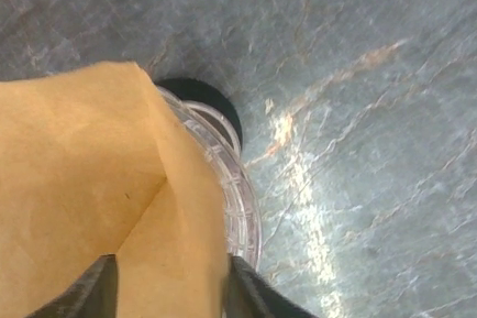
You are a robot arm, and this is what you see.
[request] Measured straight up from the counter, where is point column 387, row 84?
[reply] Its height is 0.0cm.
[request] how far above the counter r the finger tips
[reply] The tips are 22.4cm up.
